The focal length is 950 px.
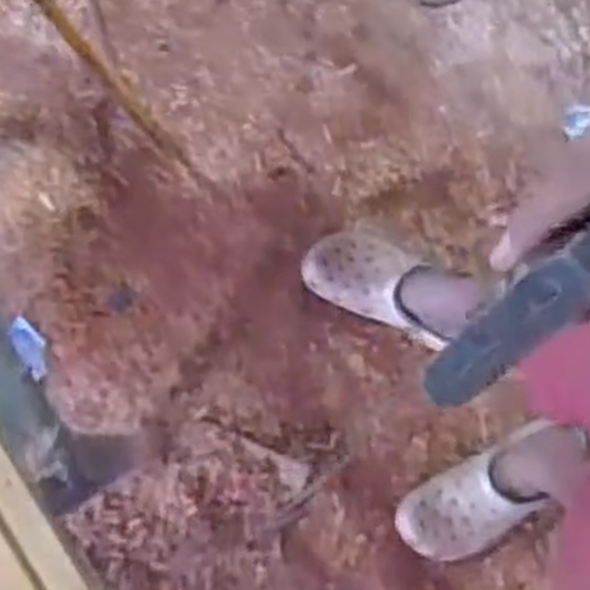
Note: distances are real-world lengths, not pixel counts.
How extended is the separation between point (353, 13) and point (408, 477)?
69.3cm

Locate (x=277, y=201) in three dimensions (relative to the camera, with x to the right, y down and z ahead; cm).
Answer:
(-2.7, -13.9, 141.6)

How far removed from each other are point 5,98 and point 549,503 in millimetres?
976

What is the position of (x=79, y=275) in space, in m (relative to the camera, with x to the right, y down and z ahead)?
(-0.312, -0.028, 1.373)

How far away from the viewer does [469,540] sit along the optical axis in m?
1.346

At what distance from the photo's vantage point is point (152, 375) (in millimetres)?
1354

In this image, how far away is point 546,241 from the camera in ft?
1.233

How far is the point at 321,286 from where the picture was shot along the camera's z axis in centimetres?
137.3

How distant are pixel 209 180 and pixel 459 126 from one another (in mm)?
391

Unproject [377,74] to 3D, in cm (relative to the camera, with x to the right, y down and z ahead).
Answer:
(12.8, -33.9, 144.4)

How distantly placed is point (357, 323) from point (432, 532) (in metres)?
0.300

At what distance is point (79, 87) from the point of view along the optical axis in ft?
4.639

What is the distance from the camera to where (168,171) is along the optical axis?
140.7 centimetres

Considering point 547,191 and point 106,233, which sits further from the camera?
point 106,233

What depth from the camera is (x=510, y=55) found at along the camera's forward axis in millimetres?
1461

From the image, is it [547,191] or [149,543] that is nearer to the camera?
[547,191]

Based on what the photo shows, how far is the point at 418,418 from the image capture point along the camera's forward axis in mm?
1383

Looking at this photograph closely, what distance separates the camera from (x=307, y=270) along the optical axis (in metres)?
1.373

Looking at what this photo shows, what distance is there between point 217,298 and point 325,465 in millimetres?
278

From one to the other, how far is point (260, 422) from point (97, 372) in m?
0.240

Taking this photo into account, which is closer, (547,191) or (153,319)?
(547,191)
